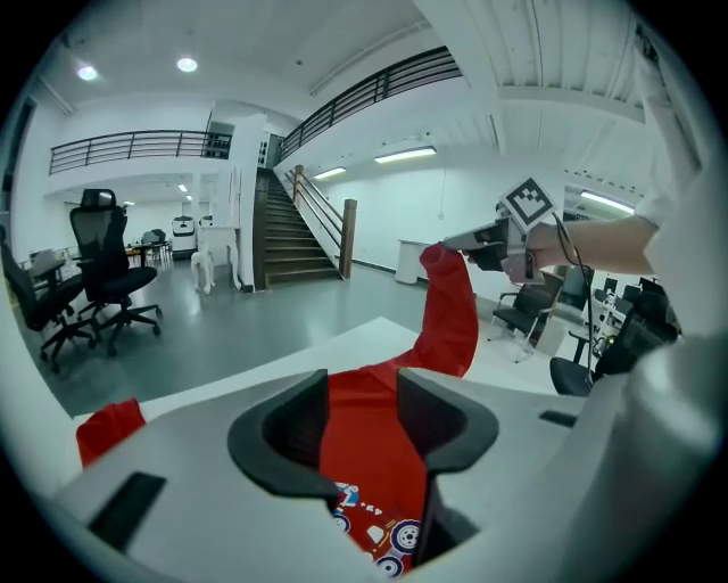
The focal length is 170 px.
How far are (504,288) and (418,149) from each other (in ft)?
8.720

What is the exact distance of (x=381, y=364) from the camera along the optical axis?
0.329 m

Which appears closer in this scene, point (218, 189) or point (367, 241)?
point (218, 189)

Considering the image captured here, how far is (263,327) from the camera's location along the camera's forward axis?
49.69 inches

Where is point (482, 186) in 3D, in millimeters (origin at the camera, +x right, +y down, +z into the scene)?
(1968, -1662, 2212)

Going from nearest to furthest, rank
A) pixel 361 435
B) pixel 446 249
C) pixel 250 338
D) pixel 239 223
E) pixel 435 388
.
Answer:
pixel 435 388, pixel 361 435, pixel 446 249, pixel 250 338, pixel 239 223

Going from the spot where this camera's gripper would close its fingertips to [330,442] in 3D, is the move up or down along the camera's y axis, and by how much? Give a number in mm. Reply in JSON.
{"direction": "down", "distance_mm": 152}

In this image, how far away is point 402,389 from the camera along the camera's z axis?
0.330 feet

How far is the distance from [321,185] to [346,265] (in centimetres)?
383.1

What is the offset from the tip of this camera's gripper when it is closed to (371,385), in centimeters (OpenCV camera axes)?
(0.9, 11.9, 17.0)

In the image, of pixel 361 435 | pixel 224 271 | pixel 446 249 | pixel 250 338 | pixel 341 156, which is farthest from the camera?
pixel 341 156

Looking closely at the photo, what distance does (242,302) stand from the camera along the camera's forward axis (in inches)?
62.73

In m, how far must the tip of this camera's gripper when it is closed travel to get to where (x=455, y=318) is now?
0.253

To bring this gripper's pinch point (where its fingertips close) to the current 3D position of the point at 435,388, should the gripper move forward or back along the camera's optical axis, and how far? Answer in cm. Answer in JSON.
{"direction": "back", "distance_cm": 3.3}

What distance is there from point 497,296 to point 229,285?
397.3cm

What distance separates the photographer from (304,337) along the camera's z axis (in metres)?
1.235

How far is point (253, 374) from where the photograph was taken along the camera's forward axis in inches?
10.73

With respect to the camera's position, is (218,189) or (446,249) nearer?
(446,249)

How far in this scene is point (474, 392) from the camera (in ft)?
0.213

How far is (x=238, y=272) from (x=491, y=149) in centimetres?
421.9

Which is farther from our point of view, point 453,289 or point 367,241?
point 367,241

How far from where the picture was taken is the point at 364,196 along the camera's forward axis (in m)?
3.934

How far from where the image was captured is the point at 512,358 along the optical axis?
144.2cm

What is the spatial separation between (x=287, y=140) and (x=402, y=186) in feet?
13.737

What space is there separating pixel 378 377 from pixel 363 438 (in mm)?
114

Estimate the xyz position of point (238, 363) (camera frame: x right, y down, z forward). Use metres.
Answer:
(-0.748, 0.459, 0.859)

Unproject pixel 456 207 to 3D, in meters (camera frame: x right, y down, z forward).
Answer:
(1.640, -1.392, 2.596)
